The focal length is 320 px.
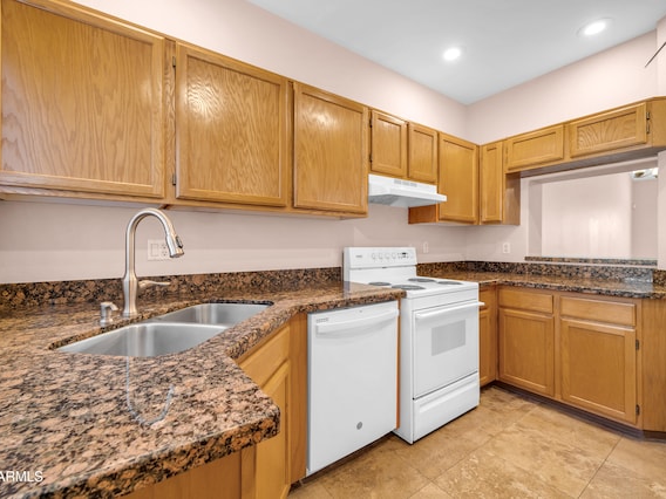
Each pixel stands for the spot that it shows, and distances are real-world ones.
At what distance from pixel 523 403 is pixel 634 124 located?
2114 mm

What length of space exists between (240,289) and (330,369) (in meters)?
0.75

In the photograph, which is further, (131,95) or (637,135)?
(637,135)

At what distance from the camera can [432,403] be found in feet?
6.44

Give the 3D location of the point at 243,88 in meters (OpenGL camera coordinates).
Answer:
(-0.47, 0.85, -1.67)

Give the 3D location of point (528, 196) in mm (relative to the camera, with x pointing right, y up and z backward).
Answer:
(1863, 509, -3000)

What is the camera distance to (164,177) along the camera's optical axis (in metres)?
1.46

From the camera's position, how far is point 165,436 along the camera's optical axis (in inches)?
17.2

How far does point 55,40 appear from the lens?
48.8 inches

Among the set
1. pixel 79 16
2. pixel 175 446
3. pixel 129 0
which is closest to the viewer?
pixel 175 446

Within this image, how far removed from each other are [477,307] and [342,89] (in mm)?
1936

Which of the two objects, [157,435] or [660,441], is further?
[660,441]

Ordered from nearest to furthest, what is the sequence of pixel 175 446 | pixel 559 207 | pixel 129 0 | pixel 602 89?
pixel 175 446 → pixel 129 0 → pixel 602 89 → pixel 559 207

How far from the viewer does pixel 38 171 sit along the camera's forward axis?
1.21 m

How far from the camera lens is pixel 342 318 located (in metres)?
1.61

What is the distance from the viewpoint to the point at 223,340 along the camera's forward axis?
0.89 metres

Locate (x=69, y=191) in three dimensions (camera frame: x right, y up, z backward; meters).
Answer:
(-1.06, 0.23, -1.28)

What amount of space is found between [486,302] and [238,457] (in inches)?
91.4

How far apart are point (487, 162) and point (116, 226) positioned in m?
2.98

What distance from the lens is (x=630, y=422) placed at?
191cm

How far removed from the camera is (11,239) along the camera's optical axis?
141 cm

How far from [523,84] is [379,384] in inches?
119
